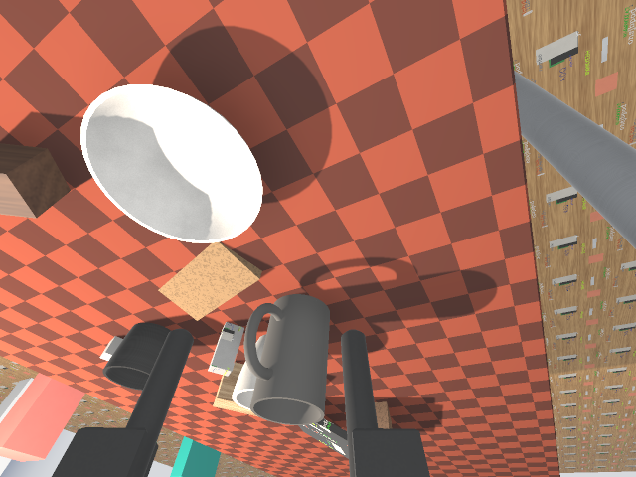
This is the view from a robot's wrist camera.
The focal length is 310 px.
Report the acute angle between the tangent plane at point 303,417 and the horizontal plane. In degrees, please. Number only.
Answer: 90
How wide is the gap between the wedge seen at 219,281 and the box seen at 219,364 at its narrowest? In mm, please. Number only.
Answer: 30
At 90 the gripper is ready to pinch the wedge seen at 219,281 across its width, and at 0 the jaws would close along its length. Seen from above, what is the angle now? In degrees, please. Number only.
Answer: 45
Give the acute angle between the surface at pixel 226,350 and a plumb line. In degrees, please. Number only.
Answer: 0
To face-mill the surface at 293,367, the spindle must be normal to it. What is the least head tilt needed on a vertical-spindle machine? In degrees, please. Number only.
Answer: 90
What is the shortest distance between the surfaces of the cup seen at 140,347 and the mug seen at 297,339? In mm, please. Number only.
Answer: 145
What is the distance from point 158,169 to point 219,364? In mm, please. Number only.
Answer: 217
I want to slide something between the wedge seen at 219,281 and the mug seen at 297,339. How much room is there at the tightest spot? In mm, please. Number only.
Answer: 22
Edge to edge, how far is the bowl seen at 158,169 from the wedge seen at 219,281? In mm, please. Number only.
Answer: 37
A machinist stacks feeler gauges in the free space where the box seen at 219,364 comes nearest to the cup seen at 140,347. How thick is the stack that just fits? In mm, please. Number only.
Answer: 69
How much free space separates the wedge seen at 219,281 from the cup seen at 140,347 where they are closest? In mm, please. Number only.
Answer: 65
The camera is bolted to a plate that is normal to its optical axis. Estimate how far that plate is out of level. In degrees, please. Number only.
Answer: 42
